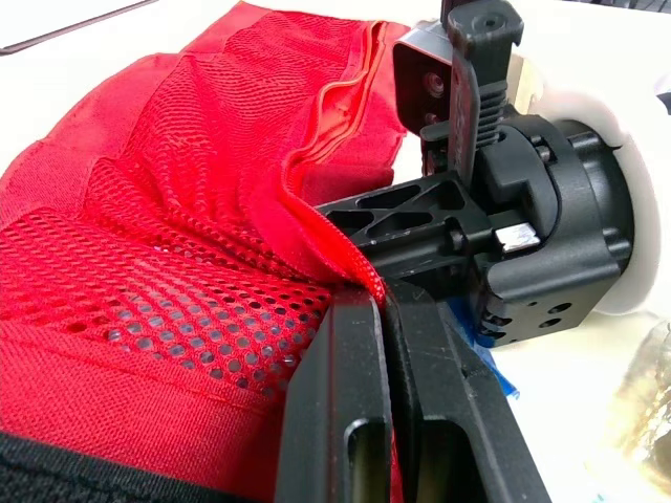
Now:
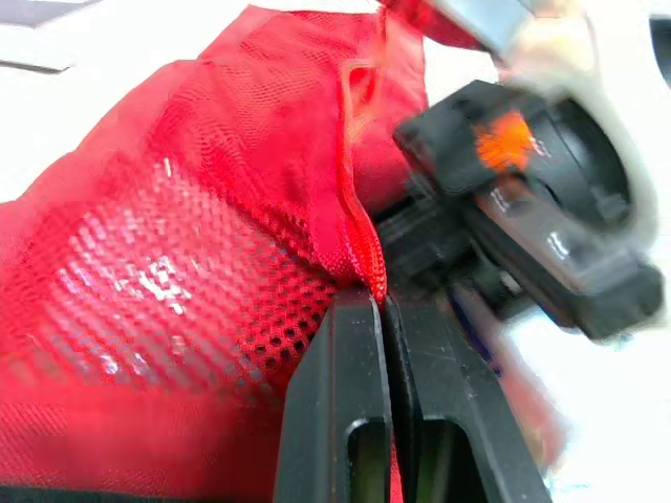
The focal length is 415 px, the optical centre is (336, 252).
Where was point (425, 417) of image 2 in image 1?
on the gripper
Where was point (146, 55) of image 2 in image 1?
[111, 59]
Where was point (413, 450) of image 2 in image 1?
on the gripper
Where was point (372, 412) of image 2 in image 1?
on the gripper
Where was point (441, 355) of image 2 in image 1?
on the gripper
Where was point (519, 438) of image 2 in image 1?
on the gripper
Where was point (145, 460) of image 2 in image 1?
out of view
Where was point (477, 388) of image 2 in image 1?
on the gripper
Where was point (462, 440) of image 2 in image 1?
on the gripper
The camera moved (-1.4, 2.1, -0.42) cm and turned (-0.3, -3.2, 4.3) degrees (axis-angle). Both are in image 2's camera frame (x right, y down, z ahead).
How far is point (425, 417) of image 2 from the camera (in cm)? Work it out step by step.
Match in image 1: it moves with the camera, so can't triangulate
Depth: about 5.7 cm
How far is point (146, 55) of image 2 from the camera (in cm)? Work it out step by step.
Match in image 1: (111, 59)
Lens distortion: small
Corrected for the turn = (111, 59) rotated by (0.3, 3.2, -4.3) degrees = (126, 78)
Parallax in y = 78 - 55 = 23 px
Pixels from centre = 78 - 252 = -174 px
Depth = (focal length * move down - pixels from centre * move ahead) / parallax = (415 * 2.1 - (-174) * (-0.42)) / 23 = (871.5 - 73.08) / 23 = 798.42 / 23 = 34.7 cm
